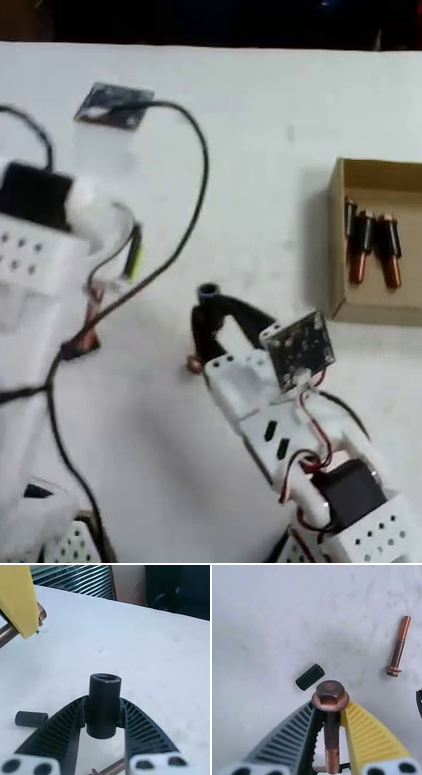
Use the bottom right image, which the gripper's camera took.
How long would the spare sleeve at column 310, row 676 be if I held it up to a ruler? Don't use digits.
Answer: Four centimetres
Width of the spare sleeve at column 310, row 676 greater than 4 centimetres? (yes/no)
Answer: No
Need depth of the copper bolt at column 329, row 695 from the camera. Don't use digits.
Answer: Twelve centimetres
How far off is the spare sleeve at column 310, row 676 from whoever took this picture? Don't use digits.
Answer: Twenty-four centimetres
